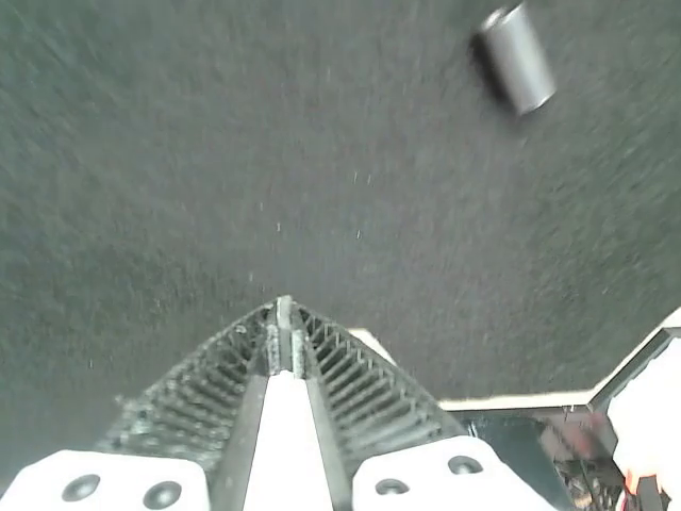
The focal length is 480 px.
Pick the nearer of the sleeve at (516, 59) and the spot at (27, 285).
I'd say the sleeve at (516, 59).

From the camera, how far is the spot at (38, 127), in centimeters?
Approximately 19.2 centimeters.

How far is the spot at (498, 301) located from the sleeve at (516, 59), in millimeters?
Looks like 106 millimeters.

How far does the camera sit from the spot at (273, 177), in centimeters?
It's roughly 20.1 centimeters from the lens.

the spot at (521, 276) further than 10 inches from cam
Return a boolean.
false

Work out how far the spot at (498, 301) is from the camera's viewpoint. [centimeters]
The camera is 22.4 centimeters from the spot at (498, 301).

